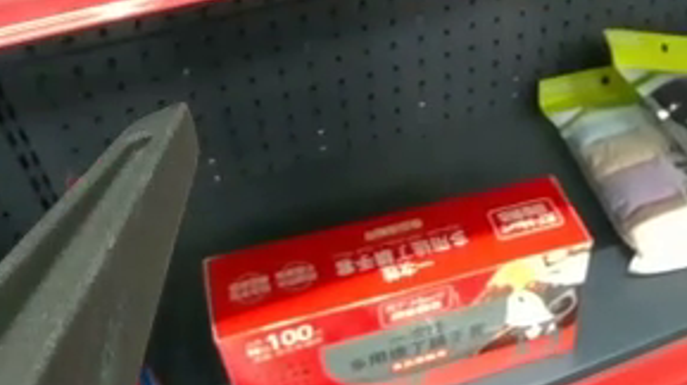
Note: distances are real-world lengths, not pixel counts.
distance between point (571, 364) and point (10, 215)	47.3 cm
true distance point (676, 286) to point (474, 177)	21.1 cm
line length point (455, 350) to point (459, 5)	31.6 cm
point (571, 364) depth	56.1 cm
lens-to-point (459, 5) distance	67.7 cm
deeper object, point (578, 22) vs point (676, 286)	point (578, 22)
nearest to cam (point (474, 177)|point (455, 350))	point (455, 350)
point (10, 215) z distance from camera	68.3 cm
